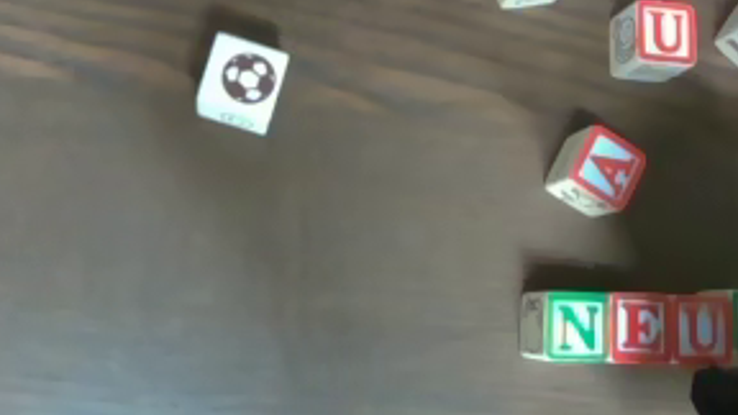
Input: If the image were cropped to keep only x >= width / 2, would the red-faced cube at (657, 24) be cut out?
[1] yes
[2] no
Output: 2
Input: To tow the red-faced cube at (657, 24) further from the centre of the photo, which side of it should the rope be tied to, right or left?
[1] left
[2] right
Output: 2
